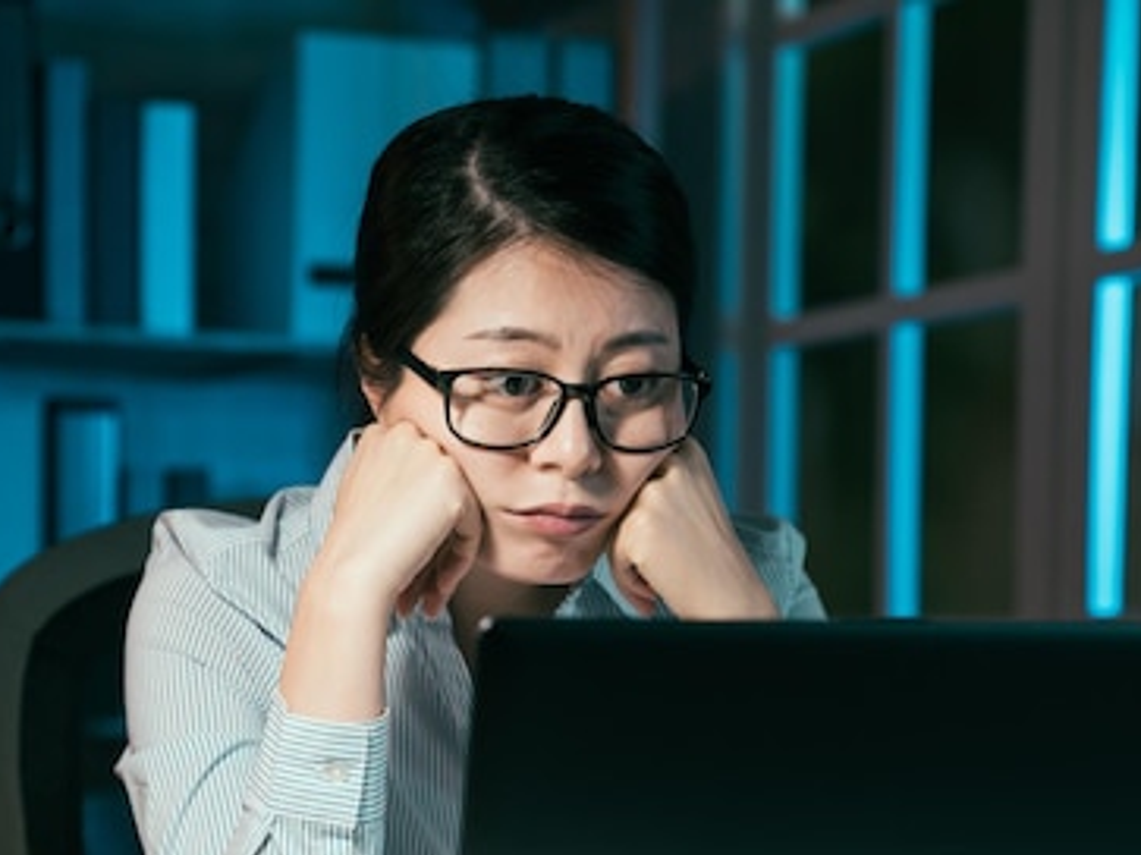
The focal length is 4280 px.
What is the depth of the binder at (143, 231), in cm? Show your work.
Edges: (144, 99), (144, 331)
Real size ~ 21.0 cm
Apparent size = 331 - 99 = 232 px
Depth = focal length * real size / apparent size = 4280 * 21.0 / 232 = 387.4 cm
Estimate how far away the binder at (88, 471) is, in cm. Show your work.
Edges: (80, 400), (77, 536)
Real size ~ 12.4 cm
Apparent size = sqrt((80 - 77)**2 + (536 - 400)**2) = 136 px
Depth = focal length * real size / apparent size = 4280 * 12.4 / 136 = 390.2 cm
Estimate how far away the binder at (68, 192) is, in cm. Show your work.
Edges: (66, 57), (65, 325)
Real size ~ 24.0 cm
Apparent size = sqrt((66 - 65)**2 + (325 - 57)**2) = 268 px
Depth = focal length * real size / apparent size = 4280 * 24.0 / 268 = 383.3 cm
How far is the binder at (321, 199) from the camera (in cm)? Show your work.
Edges: (404, 39), (240, 325)
Real size ~ 30.6 cm
Apparent size = sqrt((404 - 240)**2 + (325 - 39)**2) = 330 px
Depth = focal length * real size / apparent size = 4280 * 30.6 / 330 = 396.9 cm
